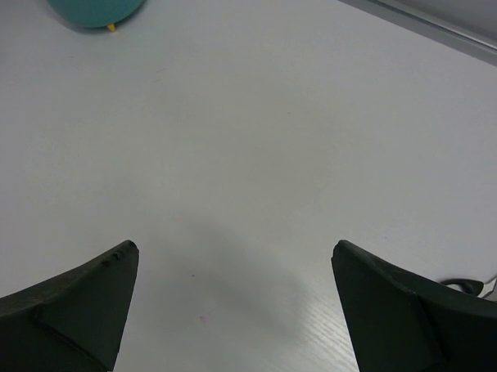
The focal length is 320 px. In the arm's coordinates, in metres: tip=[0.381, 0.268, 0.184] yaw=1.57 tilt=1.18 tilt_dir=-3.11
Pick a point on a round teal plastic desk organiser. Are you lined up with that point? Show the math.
Round teal plastic desk organiser: at (90, 14)
Going straight down, the gripper lands at: (255, 283)
Gap right in the image ≈ -0.197 m
Gap up in the image ≈ 0.334 m
Image right, in the arm's axes = (cos(yaw), sin(yaw)) = (cos(1.57), sin(1.57)) = (0.001, 1.000)
Image up, in the arm's axes = (-sin(yaw), cos(yaw)) = (-1.000, 0.001)
Move = gap right × image right + gap up × image up = -0.197 × (0.001, 1.000) + 0.334 × (-1.000, 0.001) = (-0.334, -0.197) m
Target = tip + move = (0.381, 0.268) + (-0.334, -0.197) = (0.047, 0.071) m
Length of the move = √((-0.334)² + (-0.197)²) = 0.388 m
Lined up (within 0.02 m)? 0.388 ≥ 0.02, so no
